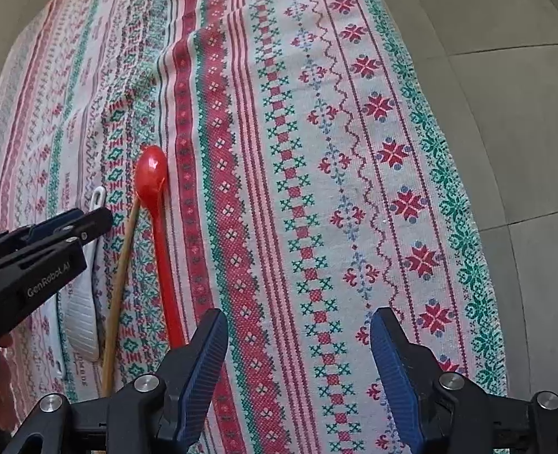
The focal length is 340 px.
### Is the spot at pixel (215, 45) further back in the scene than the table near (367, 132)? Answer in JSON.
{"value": true}

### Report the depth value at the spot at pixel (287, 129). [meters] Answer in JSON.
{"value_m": 0.192}

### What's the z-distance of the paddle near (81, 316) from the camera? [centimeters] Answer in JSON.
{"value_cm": 22.1}

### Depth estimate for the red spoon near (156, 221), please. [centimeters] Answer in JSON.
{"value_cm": 21.5}

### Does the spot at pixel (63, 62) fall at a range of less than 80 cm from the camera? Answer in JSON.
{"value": true}

